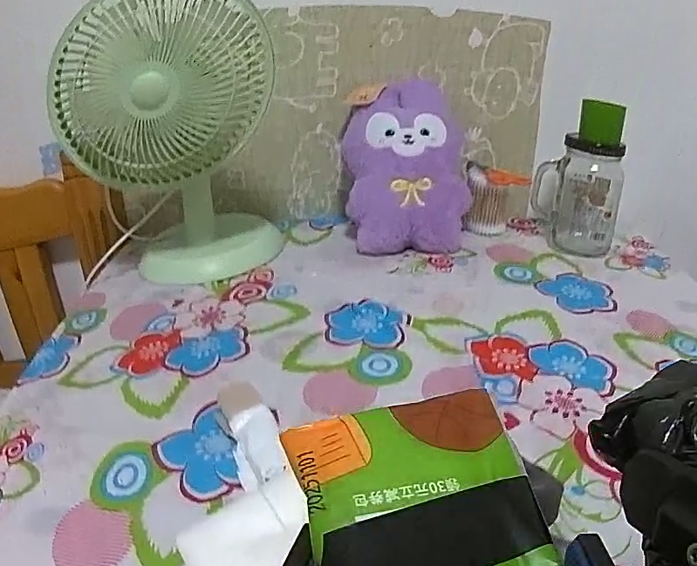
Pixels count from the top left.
Input: Pick the nearer of the spot at (458, 201) and the spot at (394, 519).
Output: The spot at (394, 519)
Input: Does the spot at (112, 553) appear deeper in the image than the spot at (536, 251)? Yes or no?
Output: No
Input: Measure how far the spot at (394, 519) and the spot at (112, 553) are from each other. (in centimetres)
Output: Around 23.7 cm
Input: Tell me the distance between the camera and the spot at (636, 48). (in centimetres)
Output: Around 61.6 cm
Input: Distance, the spot at (536, 251) to the spot at (458, 201) (centimetres)?
Output: Around 11.0 cm
Input: What's the range from the camera to the spot at (121, 519) (centimetres)?
Output: Around 27.8 cm
Input: Measure the spot at (103, 548) to the spot at (121, 519), straight line. (in centimetres)
Output: Around 2.4 cm
Input: Is the spot at (103, 548) at less than 40 cm from the camera? Yes or no?
Output: Yes
